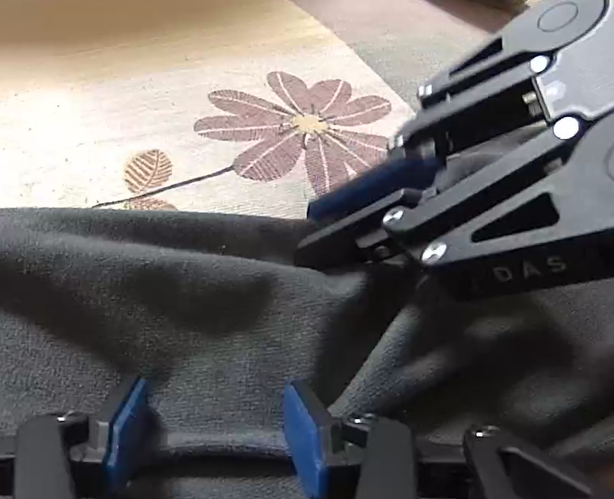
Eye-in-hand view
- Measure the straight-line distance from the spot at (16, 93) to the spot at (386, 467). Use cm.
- Straight line: 24.9cm.
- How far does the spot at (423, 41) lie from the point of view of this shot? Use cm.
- Depth: 38.9cm.
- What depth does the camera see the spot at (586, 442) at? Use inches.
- 6.7in from the camera.
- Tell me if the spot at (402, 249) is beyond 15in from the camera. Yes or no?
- No.
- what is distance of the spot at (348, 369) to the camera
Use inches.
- Depth: 6.8in.
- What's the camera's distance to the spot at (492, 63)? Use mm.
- Somewhere near 196mm.
